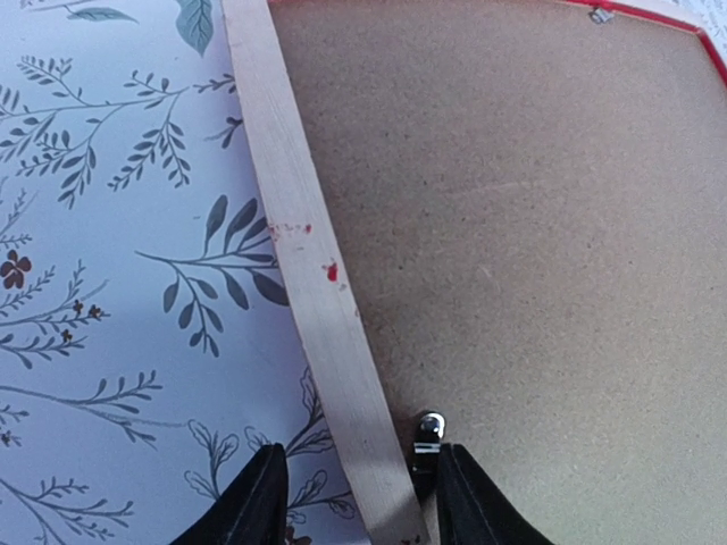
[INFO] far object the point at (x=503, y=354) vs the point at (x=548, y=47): The point at (x=548, y=47)
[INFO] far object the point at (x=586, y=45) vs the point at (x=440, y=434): The point at (x=586, y=45)
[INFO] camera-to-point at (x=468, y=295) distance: 114mm
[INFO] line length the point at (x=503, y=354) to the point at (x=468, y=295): 22mm
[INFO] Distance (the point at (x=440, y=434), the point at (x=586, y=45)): 176mm
